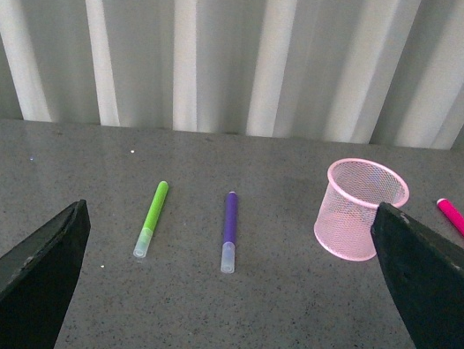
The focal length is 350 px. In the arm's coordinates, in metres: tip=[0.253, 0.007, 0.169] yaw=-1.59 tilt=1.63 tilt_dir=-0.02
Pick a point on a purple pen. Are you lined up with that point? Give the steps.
Purple pen: at (228, 251)
Spot straight below the gripper: below the image
Offset right in the image ≈ 0.036 m
Offset up in the image ≈ 0.244 m
Image right, in the arm's axes = (cos(yaw), sin(yaw)) = (cos(-1.59), sin(-1.59)) = (-0.019, -1.000)
Image up, in the arm's axes = (-sin(yaw), cos(yaw)) = (1.000, -0.019)
Move = offset right × image right + offset up × image up = 0.036 × (-0.019, -1.000) + 0.244 × (1.000, -0.019) = (0.243, -0.041) m
New position = tip + move = (0.253, 0.007) + (0.243, -0.041) = (0.496, -0.034) m
Distance to move = √(0.243² + (-0.041)²) = 0.246 m
Lined up (within 0.02 m)? 0.246 ≥ 0.02, so no
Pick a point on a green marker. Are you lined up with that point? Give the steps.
Green marker: at (145, 234)
Spot straight below the gripper: below the image
Offset right in the image ≈ -0.066 m
Offset up in the image ≈ 0.264 m
Image right, in the arm's axes = (cos(yaw), sin(yaw)) = (cos(-1.59), sin(-1.59)) = (-0.019, -1.000)
Image up, in the arm's axes = (-sin(yaw), cos(yaw)) = (1.000, -0.019)
Move = offset right × image right + offset up × image up = -0.066 × (-0.019, -1.000) + 0.264 × (1.000, -0.019) = (0.265, 0.061) m
New position = tip + move = (0.253, 0.007) + (0.265, 0.061) = (0.518, 0.068) m
Distance to move = √(0.265² + 0.061²) = 0.272 m
Lined up (within 0.02 m)? 0.272 ≥ 0.02, so no
